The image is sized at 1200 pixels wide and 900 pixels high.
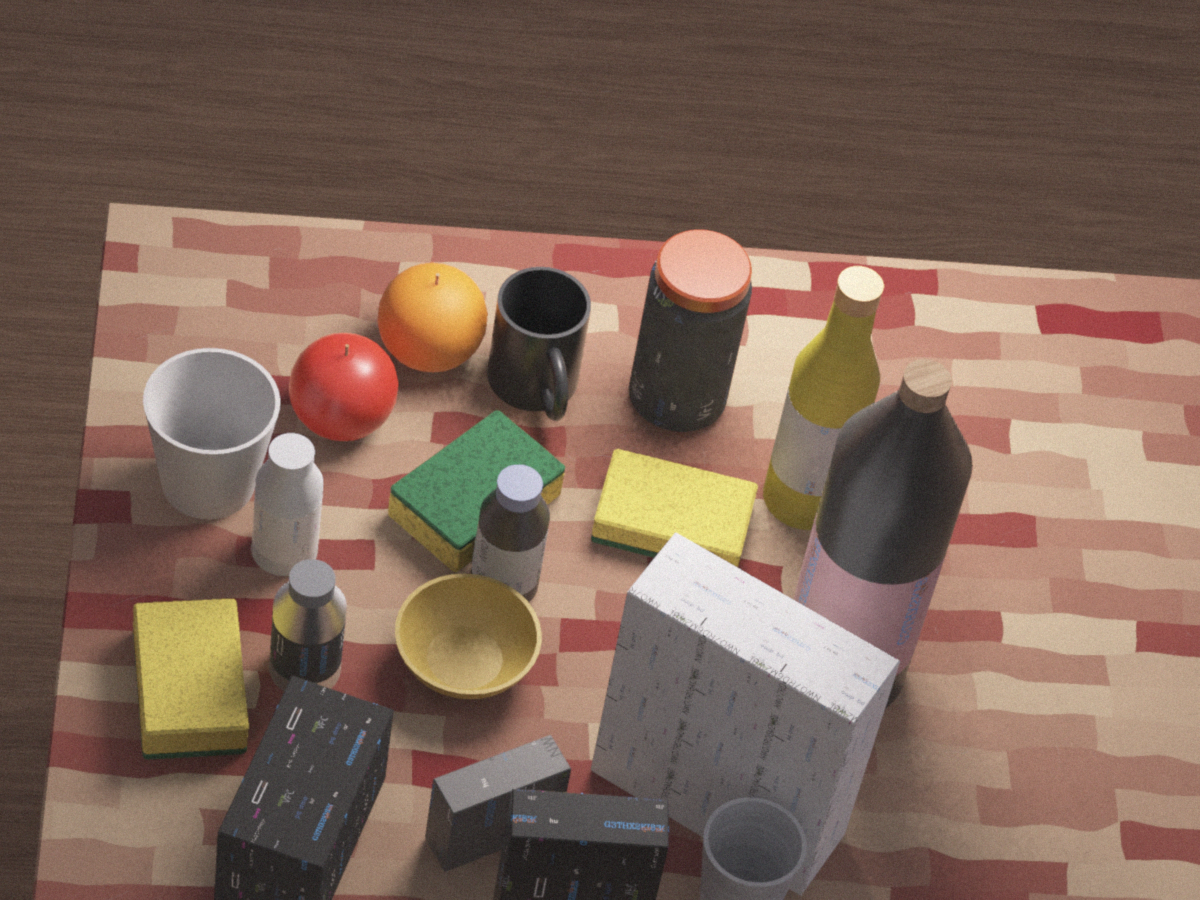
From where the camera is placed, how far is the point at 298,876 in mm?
2128

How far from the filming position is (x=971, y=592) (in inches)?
94.71

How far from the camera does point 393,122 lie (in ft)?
11.420

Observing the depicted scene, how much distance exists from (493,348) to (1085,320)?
461 millimetres

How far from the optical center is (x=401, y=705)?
2.291 metres

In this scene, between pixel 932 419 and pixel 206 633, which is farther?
pixel 206 633

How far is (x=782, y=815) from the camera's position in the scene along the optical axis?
2.168 m

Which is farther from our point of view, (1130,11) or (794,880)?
(1130,11)

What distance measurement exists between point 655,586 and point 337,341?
0.380 m

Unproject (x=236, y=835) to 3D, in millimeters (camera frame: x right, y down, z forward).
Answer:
(-224, 238, 2119)

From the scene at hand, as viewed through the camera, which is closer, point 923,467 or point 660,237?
point 923,467

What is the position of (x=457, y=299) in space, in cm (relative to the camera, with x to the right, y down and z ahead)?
(-10.1, -10.6, 242.7)

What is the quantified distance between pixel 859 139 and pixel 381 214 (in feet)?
1.678

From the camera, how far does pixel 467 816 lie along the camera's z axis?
2171mm

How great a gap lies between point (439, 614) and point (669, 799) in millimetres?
210

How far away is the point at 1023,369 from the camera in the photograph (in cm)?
254.0

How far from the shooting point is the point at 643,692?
2.182 m
